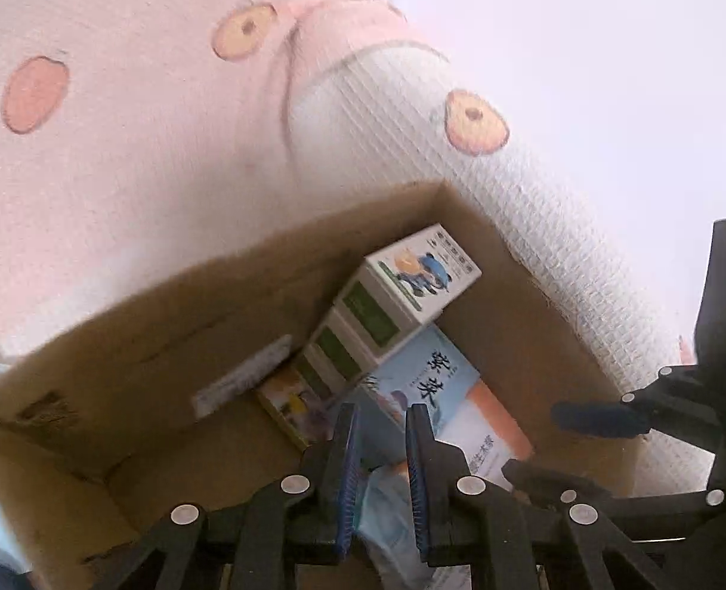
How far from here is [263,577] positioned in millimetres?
49

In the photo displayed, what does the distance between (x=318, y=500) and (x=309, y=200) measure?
331 millimetres

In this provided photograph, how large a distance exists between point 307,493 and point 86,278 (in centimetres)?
33.5

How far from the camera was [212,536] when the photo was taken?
6.3cm

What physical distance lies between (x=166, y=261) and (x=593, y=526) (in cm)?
38.7

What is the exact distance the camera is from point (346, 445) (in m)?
0.096

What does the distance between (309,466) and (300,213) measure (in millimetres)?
324

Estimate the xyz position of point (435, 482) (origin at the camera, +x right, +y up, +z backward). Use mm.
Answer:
(17, -46, -80)

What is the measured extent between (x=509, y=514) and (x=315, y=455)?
0.054 meters

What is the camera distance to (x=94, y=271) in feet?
0.943

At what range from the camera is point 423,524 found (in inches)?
2.70

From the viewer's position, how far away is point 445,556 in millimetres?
61

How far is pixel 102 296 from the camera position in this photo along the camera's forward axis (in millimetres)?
289

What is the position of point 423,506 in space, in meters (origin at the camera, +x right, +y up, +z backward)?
(0.013, -0.048, -0.074)

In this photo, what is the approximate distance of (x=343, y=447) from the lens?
0.314ft

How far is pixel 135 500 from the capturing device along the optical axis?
0.186 metres

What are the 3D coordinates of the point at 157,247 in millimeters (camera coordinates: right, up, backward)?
(-212, 52, -335)
